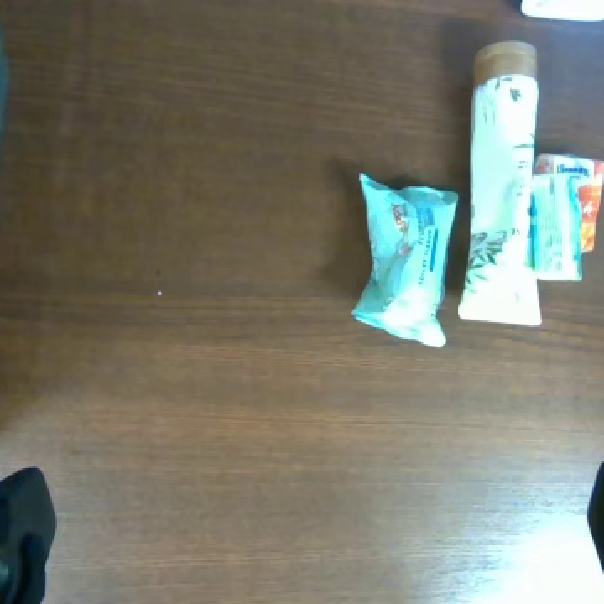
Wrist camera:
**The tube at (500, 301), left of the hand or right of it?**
Right.

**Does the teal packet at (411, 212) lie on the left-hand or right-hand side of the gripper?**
Right.

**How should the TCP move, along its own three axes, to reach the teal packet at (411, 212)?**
Right: 6.1 cm, down: 4.1 cm and forward: 30.7 cm.

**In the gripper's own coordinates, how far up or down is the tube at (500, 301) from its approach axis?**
Down: 10.4 cm.

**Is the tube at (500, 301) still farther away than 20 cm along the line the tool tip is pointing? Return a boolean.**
True

